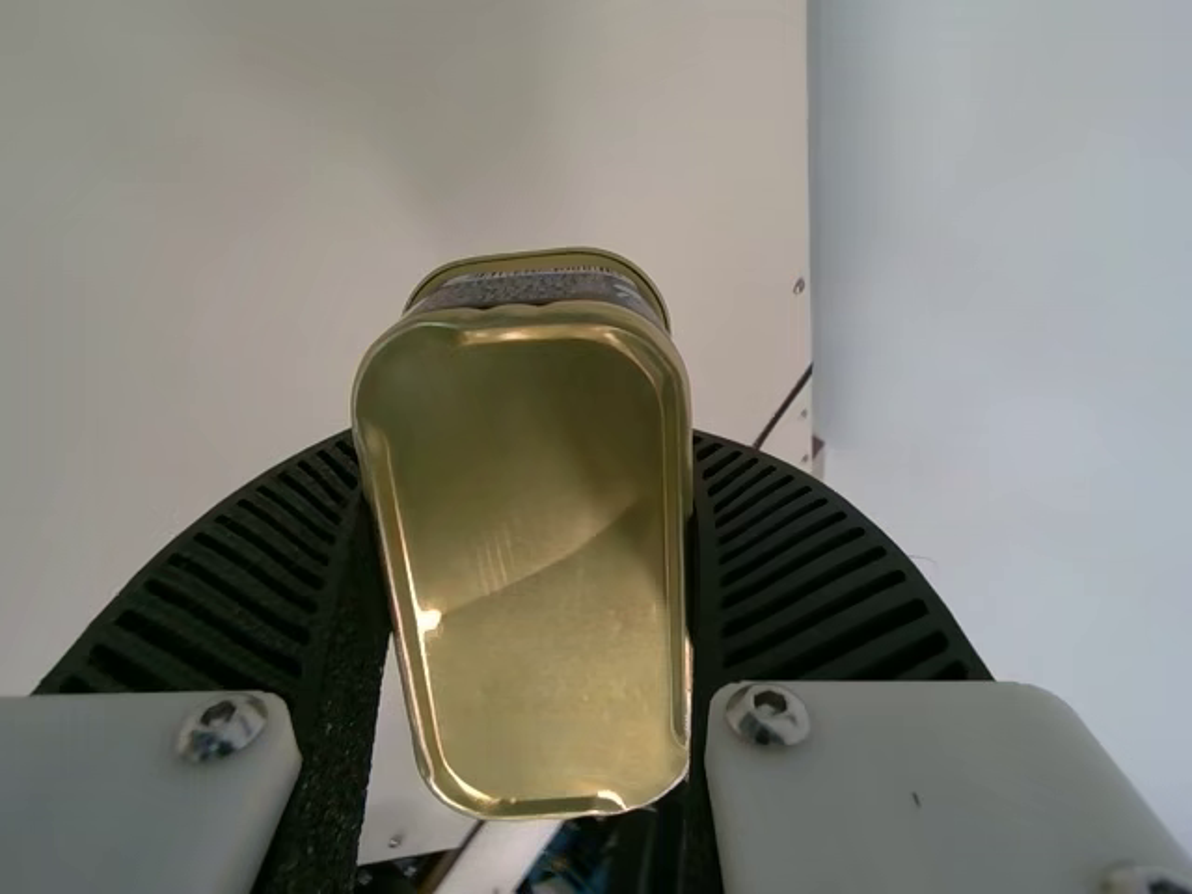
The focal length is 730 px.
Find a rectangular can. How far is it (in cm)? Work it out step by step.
Location: (524, 405)
Edges: (380, 545), (683, 525)
Span in the image = √((683 - 380)² + (545 - 525)²) = 304 px
Physical span ≈ 4.6 cm
Depth = focal length · physical span / span in the image = 730 · 4.6 / 304 = 11.0 cm
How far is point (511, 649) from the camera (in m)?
0.115
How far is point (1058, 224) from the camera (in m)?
0.500
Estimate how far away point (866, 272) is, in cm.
67.1
